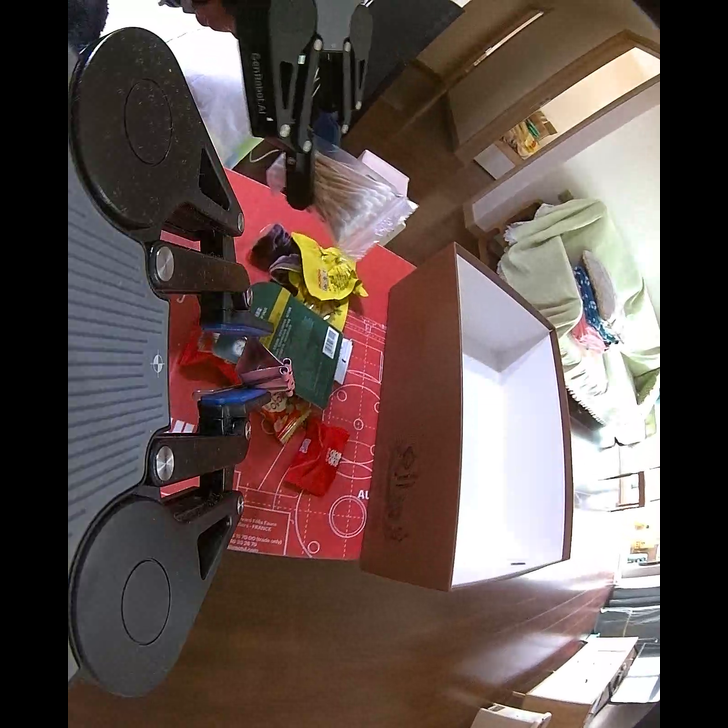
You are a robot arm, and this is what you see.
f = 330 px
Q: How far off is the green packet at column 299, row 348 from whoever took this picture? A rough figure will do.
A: It's 296 millimeters away.
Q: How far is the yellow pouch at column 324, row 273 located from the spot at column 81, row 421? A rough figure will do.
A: About 332 millimeters.
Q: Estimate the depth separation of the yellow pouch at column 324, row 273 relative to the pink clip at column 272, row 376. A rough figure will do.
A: The yellow pouch at column 324, row 273 is farther by 217 millimeters.
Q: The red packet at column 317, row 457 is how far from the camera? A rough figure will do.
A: 287 millimeters, roughly.
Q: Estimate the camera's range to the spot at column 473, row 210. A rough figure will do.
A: About 2025 millimeters.
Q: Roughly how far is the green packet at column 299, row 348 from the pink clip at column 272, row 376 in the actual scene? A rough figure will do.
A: That's roughly 162 millimeters.
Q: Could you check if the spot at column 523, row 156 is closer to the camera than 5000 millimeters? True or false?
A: true
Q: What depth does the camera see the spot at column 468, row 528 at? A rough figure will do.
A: Depth: 377 millimeters.
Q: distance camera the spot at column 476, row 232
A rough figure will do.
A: Looks like 2032 millimeters.
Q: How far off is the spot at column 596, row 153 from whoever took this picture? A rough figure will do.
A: Roughly 1245 millimeters.
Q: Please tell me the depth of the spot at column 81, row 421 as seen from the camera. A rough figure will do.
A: Its depth is about 38 millimeters.
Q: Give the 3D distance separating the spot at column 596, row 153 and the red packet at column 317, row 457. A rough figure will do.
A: Estimated: 2148 millimeters.
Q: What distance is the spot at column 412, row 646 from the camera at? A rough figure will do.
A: Approximately 974 millimeters.
